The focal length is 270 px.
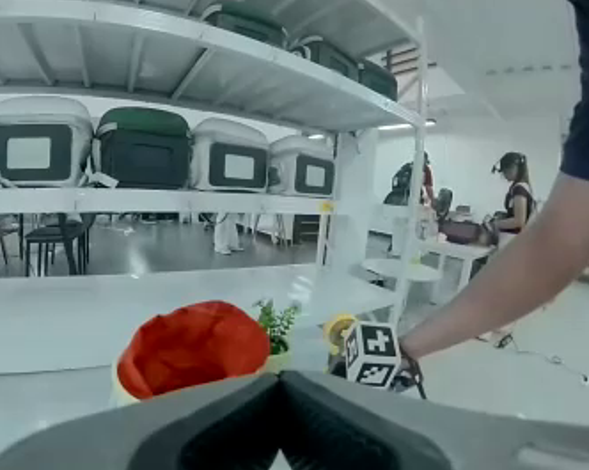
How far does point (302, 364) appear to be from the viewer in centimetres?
65.4

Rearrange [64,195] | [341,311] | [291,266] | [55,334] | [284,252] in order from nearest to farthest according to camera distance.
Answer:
[64,195]
[55,334]
[341,311]
[291,266]
[284,252]

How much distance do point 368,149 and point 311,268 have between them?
0.806 metres

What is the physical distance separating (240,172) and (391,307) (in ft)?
3.228

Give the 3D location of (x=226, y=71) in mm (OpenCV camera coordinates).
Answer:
(-216, -535, 784)

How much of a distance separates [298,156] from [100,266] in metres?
2.480

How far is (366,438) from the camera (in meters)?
0.062

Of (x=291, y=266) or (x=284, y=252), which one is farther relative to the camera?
(x=284, y=252)

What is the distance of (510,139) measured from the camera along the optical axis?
3.668 meters

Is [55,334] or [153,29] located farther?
[55,334]

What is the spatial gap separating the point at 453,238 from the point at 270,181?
1880 mm

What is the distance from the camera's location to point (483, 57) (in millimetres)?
2530

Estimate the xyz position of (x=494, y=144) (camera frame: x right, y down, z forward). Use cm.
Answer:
(334.3, -151.7, 385.0)

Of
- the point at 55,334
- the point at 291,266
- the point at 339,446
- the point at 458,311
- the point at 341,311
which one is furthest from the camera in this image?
the point at 291,266

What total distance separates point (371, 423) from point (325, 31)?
1488 millimetres

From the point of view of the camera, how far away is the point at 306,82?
81.3 centimetres

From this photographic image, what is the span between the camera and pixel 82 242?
6.303 feet

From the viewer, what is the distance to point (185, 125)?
2.492 ft

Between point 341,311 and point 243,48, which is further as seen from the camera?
point 341,311

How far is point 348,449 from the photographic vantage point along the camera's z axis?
0.221 ft

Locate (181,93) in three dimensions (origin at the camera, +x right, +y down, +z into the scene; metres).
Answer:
(-0.455, -0.588, 0.976)

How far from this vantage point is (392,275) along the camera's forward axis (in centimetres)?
138.0

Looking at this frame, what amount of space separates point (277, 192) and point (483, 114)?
15.635ft
